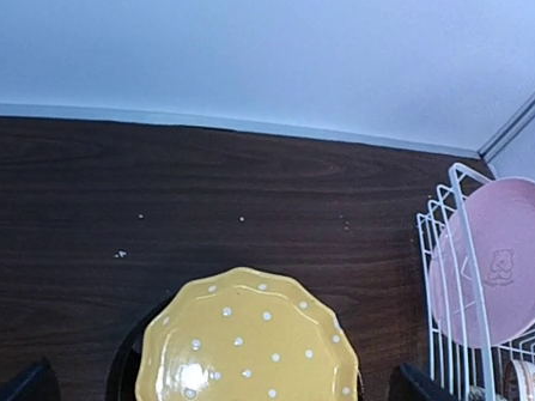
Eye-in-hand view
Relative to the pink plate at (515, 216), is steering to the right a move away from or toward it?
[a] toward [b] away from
a

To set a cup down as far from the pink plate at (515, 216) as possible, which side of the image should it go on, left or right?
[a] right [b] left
b

